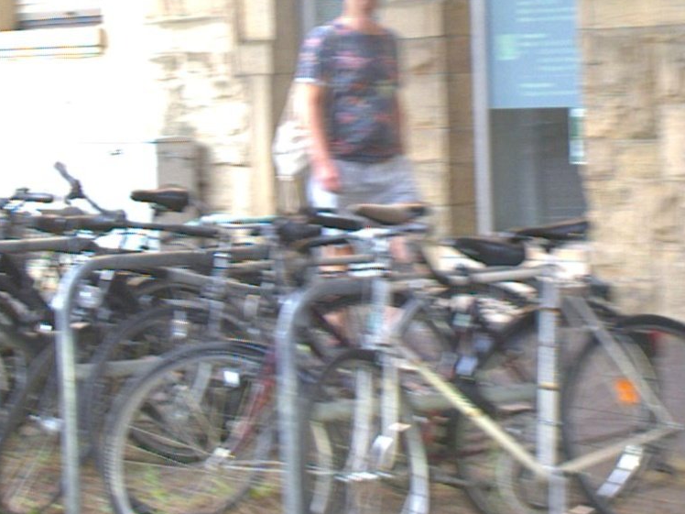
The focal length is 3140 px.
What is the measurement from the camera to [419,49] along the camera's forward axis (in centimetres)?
1438

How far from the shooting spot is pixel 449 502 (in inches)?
346

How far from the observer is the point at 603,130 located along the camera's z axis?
17845 millimetres

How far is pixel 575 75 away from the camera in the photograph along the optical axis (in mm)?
16588

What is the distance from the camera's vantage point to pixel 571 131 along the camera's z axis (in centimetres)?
1772

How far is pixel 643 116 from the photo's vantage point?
51.9 ft

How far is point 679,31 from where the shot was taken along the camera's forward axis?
15529 mm

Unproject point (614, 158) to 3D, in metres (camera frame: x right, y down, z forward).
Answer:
(1.37, -0.49, 15.91)

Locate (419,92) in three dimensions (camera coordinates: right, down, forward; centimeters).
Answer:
(35, -75, 1438)

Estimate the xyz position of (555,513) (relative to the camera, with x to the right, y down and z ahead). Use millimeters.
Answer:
(591, 708, 8811)

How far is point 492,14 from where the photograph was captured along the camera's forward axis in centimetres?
1693

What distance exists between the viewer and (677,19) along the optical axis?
15.5 m
